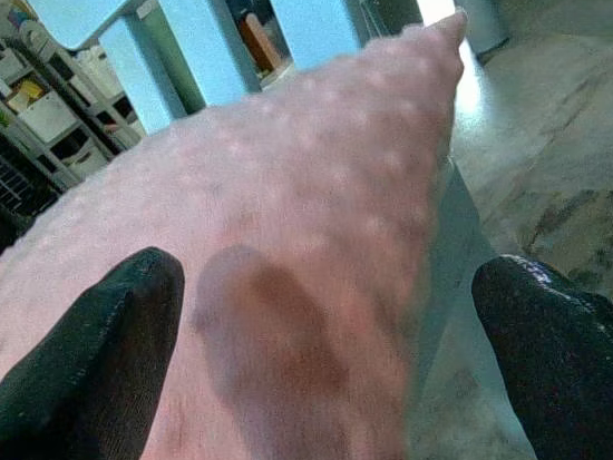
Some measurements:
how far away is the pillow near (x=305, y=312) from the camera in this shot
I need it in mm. 123 mm
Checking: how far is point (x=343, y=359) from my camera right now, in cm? 12 cm
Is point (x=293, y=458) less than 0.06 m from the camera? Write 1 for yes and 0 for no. 0
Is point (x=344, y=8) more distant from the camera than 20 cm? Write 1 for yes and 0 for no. 1
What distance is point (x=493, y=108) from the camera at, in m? 0.90 m
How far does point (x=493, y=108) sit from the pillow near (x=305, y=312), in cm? 90 cm
